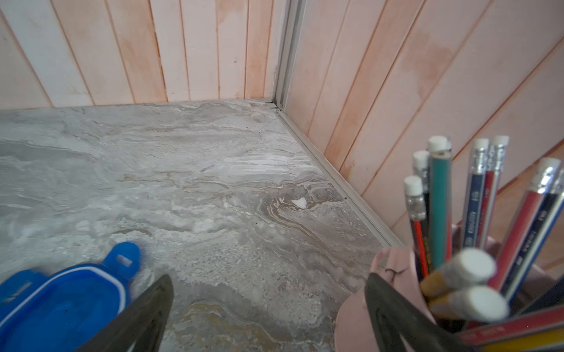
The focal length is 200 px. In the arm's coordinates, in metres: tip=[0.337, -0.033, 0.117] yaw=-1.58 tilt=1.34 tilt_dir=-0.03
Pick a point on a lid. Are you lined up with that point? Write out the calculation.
Lid: at (61, 304)
Spot straight below the gripper: (257, 344)
Error right in the image: about -0.166 m
Error up in the image: about 0.018 m
Image right, in the arm's axes = (cos(yaw), sin(yaw)) = (cos(-1.58), sin(-1.58)) = (-0.009, -1.000)
Image up, in the arm's axes = (-sin(yaw), cos(yaw)) = (1.000, -0.009)
Move = error right * image right + error up * image up = -0.166 * (-0.009, -1.000) + 0.018 * (1.000, -0.009) = (0.019, 0.166) m
New position = tip + move = (0.337, -0.033) + (0.019, 0.166) = (0.356, 0.133) m
Length of the move = sqrt(0.019^2 + 0.166^2) = 0.167 m
Lined up (within 0.02 m)? 0.167 >= 0.02, so no
